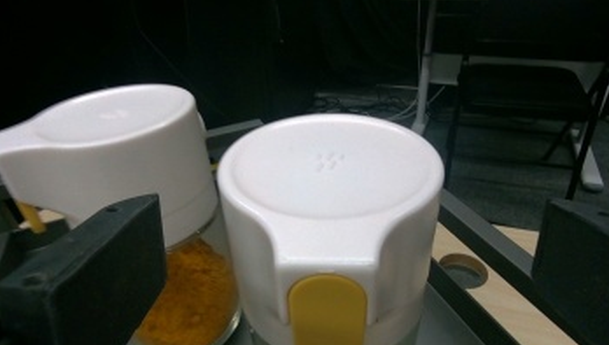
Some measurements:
Find the depth of the surface at (466,165). Reply in plain English.

From the lens, the surface at (466,165) is about 5.6 ft away.

Farther one, the surface at (308,9) or the surface at (550,88)? Reply in plain English.

Of the surface at (308,9) and the surface at (550,88), the one farther from the camera is the surface at (308,9).

Find out if the surface at (492,302) is farther than 0.9 ft from the camera
Answer yes or no.

Yes

Going by depth from the camera, is the surface at (413,72) the nearer one relative to the surface at (165,55)? Answer yes or no.

No

At what distance from the camera does the surface at (515,102) appear? Reply in plain English.

The picture puts the surface at (515,102) at a depth of 4.4 ft.

